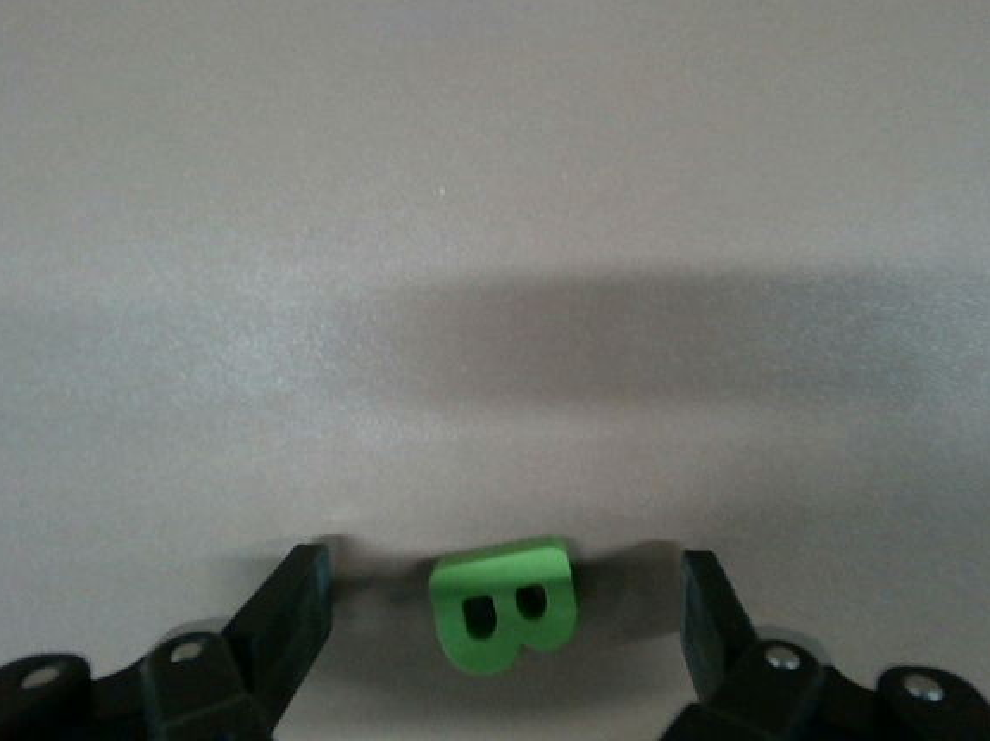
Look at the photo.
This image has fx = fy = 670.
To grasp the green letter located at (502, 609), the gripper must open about 0.031 metres.
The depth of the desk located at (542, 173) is 0.155 metres.
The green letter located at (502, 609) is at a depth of 0.145 metres.
